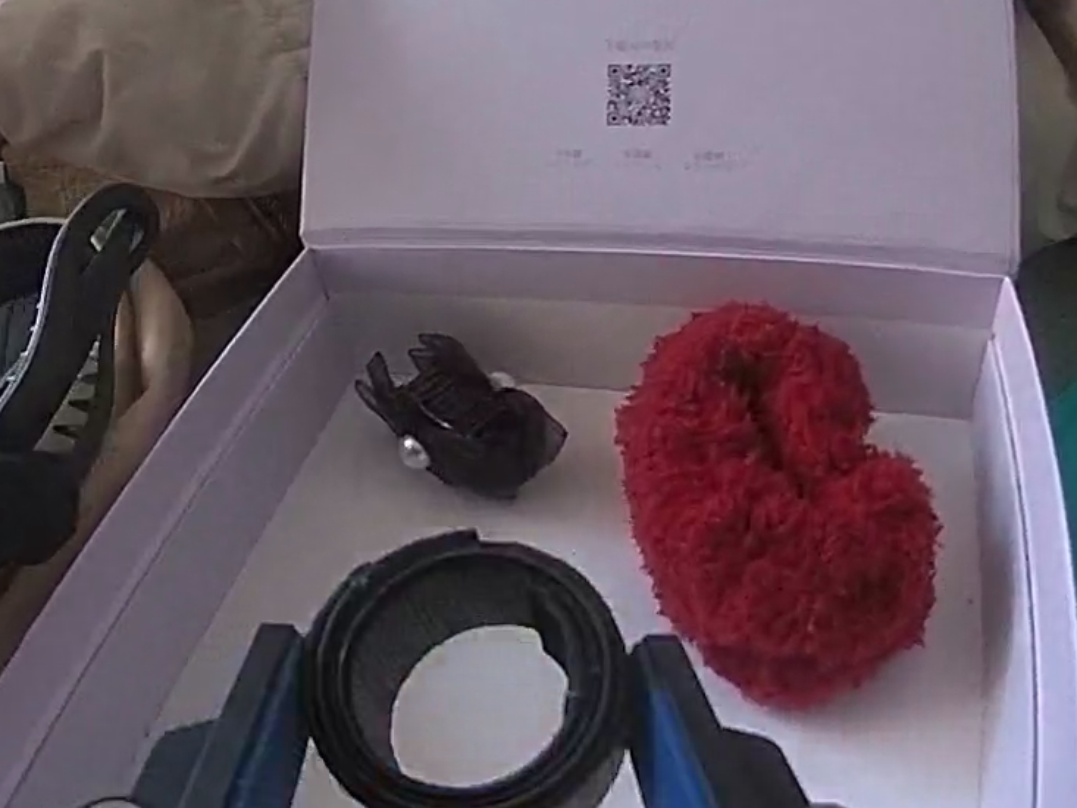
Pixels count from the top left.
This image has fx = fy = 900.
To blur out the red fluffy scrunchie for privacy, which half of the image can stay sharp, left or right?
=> Left
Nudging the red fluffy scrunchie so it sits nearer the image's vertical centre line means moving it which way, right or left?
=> Left
